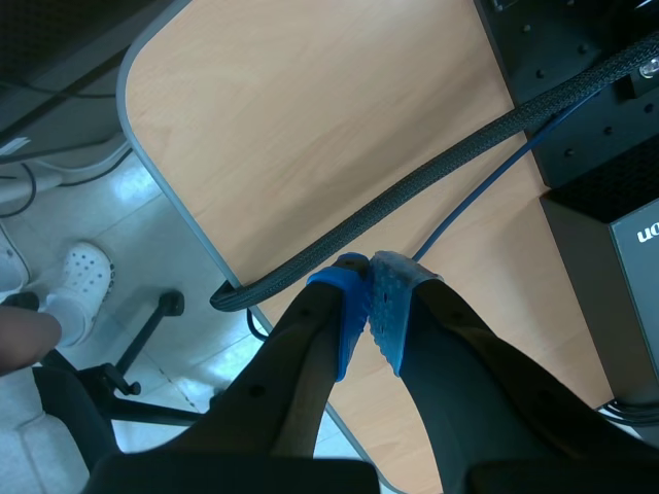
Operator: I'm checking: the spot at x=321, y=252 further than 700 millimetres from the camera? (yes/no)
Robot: No.
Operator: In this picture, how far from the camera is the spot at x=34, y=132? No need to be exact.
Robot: 551 millimetres.
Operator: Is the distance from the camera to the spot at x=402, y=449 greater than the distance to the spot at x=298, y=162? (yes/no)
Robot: Yes.
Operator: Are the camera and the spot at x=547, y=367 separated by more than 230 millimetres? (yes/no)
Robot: Yes.
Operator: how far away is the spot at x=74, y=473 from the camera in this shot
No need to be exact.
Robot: 530 millimetres.
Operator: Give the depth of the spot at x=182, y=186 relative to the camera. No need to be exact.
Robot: 287 millimetres.
